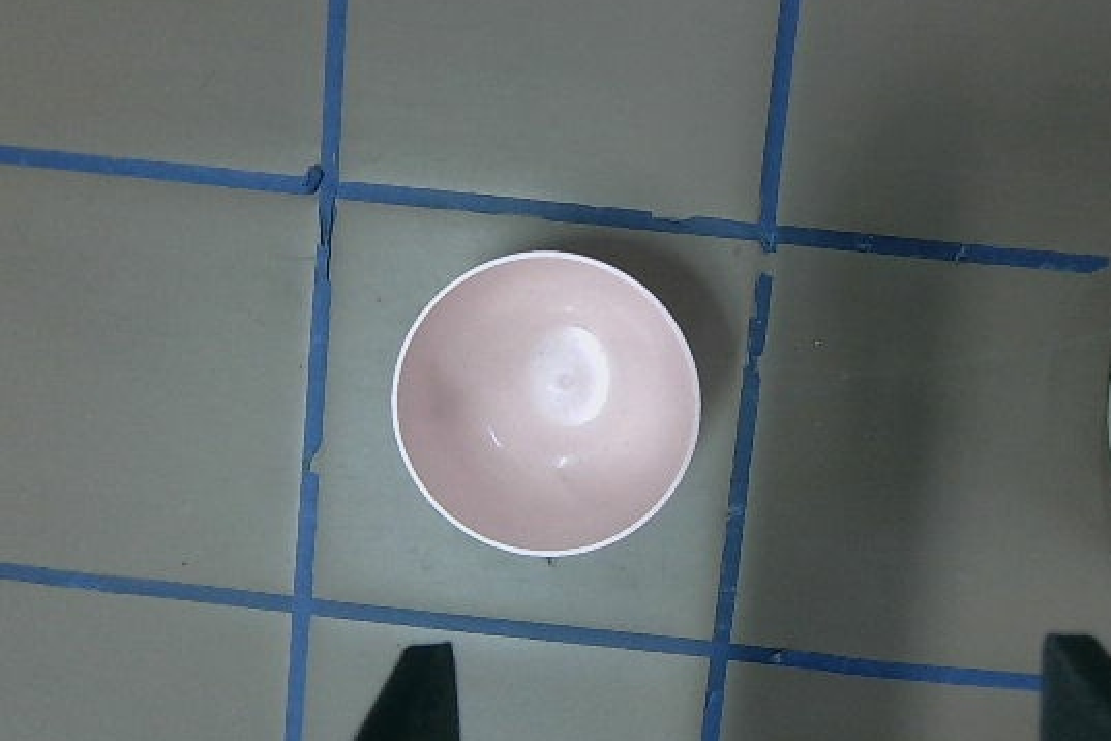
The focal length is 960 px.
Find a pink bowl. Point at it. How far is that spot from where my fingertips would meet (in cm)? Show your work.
Where the fingertips would meet: at (742, 666), depth: about 16.0 cm
Pink bowl: at (545, 392), depth: about 51.9 cm
Ahead = object depth - fingertip depth = 51.9 - 16.0 = 35.9 cm
Right of the fingertips: about -7.9 cm
Down from the fingertips: about -2.0 cm
Straight-line distance = sqrt(ahead^2 + right^2 + down^2) = sqrt(35.9^2 + (-7.9)^2 + (-2.0)^2) = 36.8 cm
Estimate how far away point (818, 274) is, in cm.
51.7
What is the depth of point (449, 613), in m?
0.54
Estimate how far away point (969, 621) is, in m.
0.54
